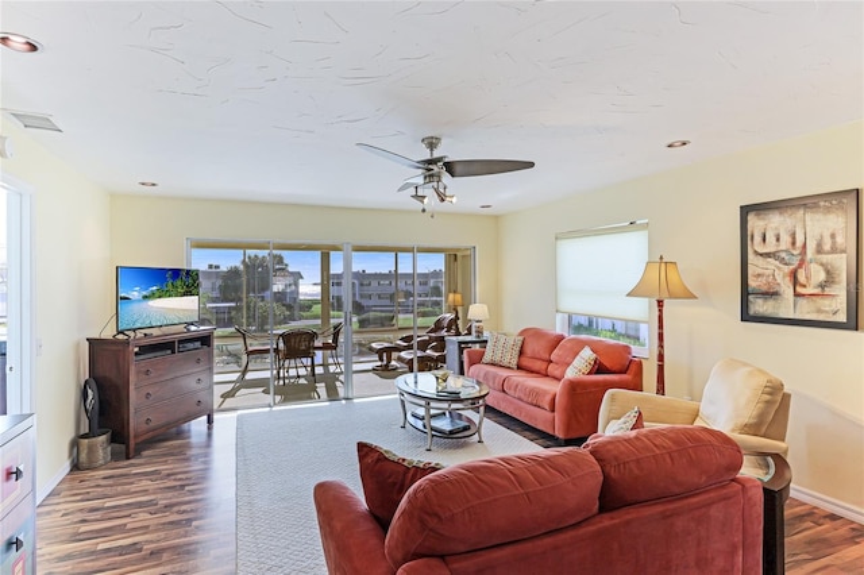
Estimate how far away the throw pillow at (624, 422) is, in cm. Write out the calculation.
Opposite edges: (605, 428), (643, 417)
Physical size ≈ 20.7 cm
Apparent size = sqrt((643 - 605)^2 + (428 - 417)^2) = 40 px
Focal length ≈ 450 px
Distance = focal length * physical size / apparent size = 450 * 20.7 / 40 = 232.9 cm
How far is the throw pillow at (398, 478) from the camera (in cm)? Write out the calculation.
Opposite edges: (386, 449), (386, 529)
Physical size ≈ 27.5 cm
Apparent size = 529 - 449 = 80 px
Distance = focal length * physical size / apparent size = 450 * 27.5 / 80 = 154.7 cm
